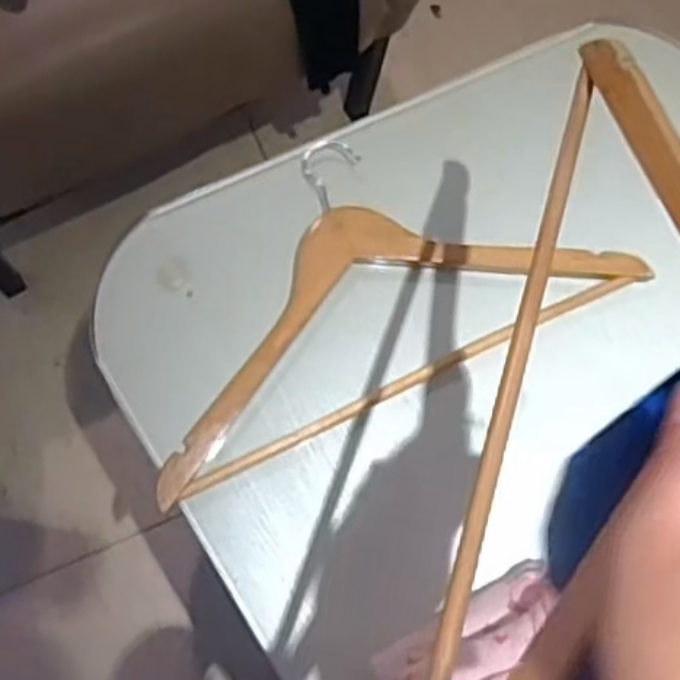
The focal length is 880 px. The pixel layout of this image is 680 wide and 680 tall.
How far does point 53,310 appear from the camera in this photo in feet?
4.242

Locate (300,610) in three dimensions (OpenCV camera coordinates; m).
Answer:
(-0.030, 0.210, 0.677)

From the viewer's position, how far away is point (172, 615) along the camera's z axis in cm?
122.9

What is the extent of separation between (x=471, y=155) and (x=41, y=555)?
83.4 cm

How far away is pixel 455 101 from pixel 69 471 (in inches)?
30.67

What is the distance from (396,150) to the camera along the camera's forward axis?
77.8cm

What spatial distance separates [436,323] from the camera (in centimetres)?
74.7

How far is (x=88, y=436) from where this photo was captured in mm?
1256

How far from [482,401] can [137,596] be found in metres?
0.712

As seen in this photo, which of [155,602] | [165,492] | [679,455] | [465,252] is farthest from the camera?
[155,602]

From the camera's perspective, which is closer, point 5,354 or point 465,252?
point 465,252

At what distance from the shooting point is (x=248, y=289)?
2.405 ft

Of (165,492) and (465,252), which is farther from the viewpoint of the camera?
(465,252)

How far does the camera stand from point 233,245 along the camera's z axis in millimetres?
738

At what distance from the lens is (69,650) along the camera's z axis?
1200 mm

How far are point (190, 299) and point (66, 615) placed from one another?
686mm

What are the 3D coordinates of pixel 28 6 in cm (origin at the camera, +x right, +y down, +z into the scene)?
(-32.0, -34.2, 90.4)

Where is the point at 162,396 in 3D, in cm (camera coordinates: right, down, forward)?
(-14.4, 4.6, 70.7)

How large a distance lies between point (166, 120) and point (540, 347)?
1.869 ft

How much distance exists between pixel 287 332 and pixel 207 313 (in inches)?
2.68

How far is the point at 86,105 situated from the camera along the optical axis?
0.990m

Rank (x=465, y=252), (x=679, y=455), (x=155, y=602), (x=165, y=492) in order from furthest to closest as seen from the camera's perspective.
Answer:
(x=155, y=602)
(x=465, y=252)
(x=165, y=492)
(x=679, y=455)

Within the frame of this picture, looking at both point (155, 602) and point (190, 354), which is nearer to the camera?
point (190, 354)
